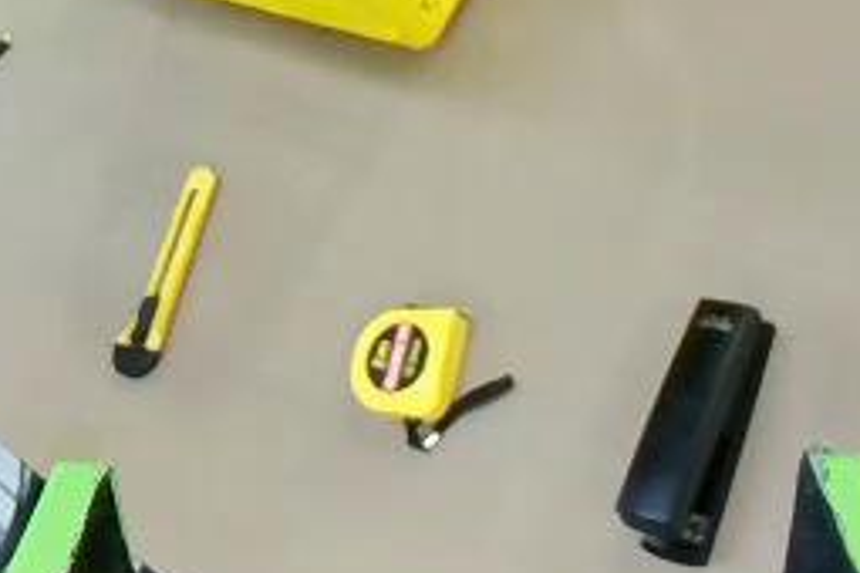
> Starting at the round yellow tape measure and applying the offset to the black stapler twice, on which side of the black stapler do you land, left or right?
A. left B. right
B
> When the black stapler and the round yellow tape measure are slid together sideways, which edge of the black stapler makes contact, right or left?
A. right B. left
B
